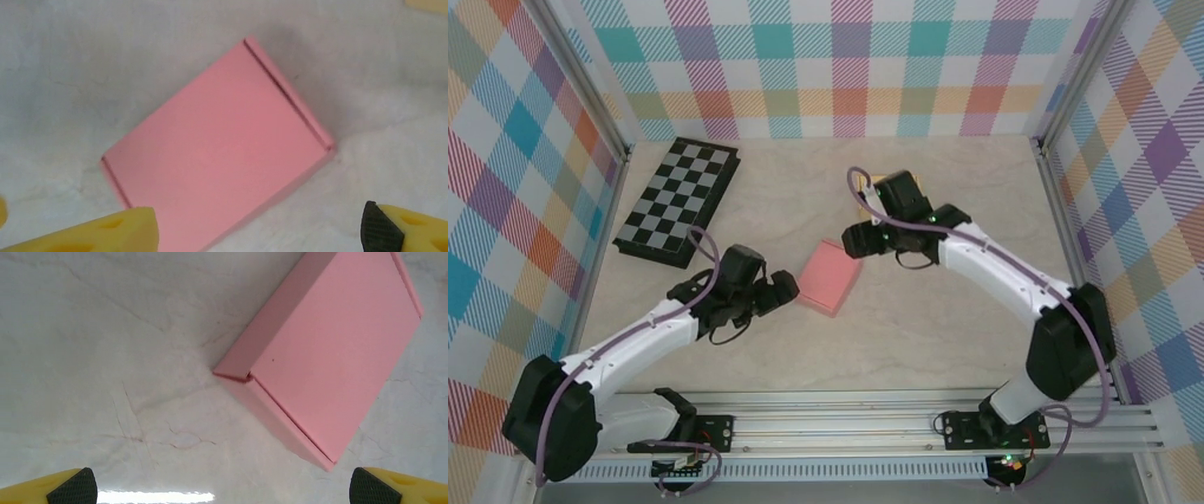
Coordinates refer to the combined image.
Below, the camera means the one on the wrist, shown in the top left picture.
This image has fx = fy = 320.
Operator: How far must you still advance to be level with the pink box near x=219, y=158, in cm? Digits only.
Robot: 11.6
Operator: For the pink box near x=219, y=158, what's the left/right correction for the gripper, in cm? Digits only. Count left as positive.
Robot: 2.8
